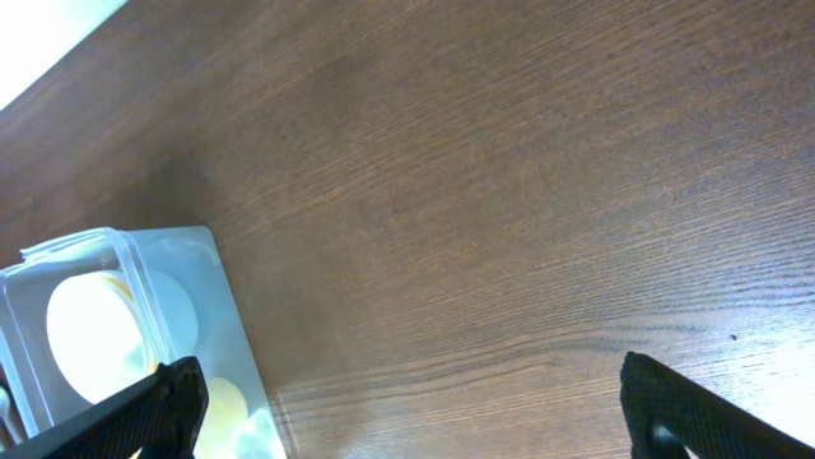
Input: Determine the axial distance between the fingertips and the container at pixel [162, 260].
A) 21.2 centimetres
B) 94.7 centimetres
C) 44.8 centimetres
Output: A)
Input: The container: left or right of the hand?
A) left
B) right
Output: A)
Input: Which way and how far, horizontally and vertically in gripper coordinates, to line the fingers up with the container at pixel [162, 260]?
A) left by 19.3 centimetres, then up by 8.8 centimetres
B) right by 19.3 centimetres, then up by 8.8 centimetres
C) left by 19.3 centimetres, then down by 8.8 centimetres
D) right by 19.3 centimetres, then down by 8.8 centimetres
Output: C)
